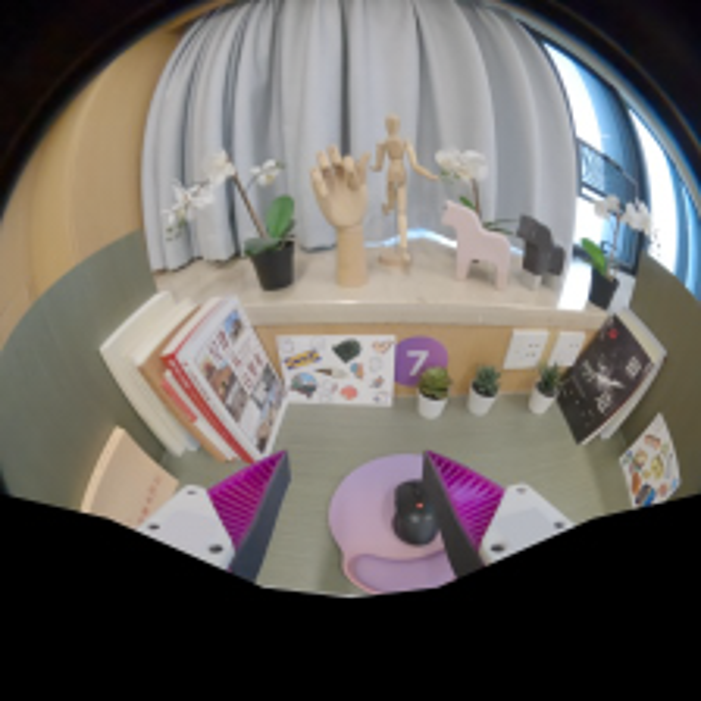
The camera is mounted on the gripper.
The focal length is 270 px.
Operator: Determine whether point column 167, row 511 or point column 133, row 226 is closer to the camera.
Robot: Point column 167, row 511
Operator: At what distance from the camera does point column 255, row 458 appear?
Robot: 16.5 inches
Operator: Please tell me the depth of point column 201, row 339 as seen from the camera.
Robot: 13.3 inches
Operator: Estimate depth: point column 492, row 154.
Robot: 20.1 inches
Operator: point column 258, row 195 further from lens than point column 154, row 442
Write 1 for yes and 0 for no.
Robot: 1
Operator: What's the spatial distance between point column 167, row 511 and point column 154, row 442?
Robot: 18.8 inches
